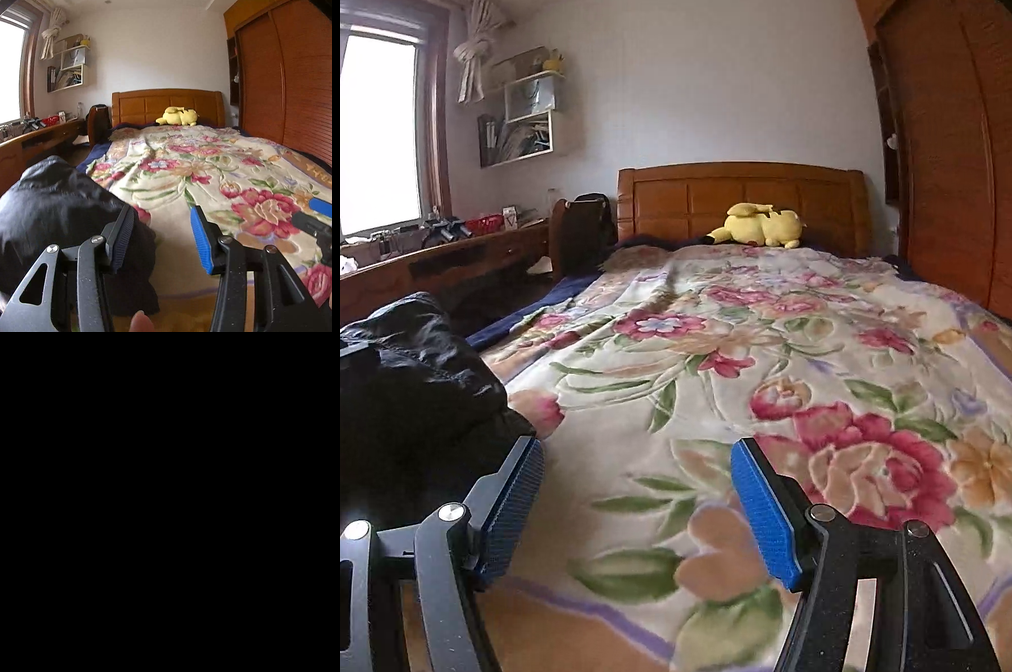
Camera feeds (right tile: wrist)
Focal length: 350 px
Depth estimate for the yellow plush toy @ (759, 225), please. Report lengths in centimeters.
154.5
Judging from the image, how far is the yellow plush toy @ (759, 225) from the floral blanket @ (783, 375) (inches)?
47.3
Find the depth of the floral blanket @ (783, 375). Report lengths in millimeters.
513
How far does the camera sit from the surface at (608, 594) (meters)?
0.200
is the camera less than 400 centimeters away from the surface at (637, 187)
yes
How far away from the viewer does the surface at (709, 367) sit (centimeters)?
55.9
